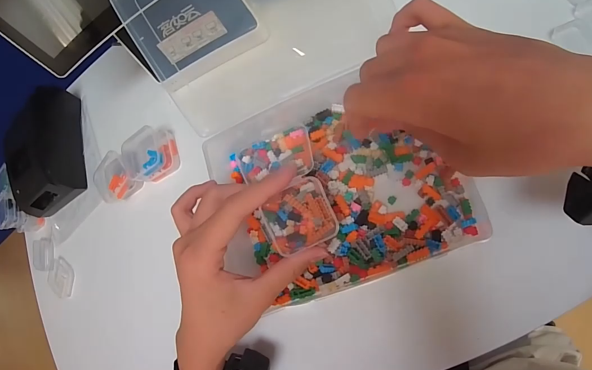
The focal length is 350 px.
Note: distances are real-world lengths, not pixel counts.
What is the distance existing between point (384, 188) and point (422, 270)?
85 mm

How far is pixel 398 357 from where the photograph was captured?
0.955 ft

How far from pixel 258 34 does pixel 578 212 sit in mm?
377

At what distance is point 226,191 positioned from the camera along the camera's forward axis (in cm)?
28.7

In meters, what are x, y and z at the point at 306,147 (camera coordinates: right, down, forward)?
(0.011, -0.037, 0.343)

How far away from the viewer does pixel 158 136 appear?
40.0 cm

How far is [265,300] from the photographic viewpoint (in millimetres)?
261

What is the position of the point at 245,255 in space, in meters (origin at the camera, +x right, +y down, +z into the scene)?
(-0.051, 0.070, 0.337)

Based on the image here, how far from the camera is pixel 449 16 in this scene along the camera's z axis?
0.580ft

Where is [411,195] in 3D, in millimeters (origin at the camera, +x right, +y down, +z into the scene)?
(107, 9, 309)

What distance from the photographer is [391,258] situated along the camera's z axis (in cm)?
29.8

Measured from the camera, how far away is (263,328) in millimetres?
337

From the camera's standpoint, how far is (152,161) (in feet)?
1.25

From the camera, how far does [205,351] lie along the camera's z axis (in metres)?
0.26
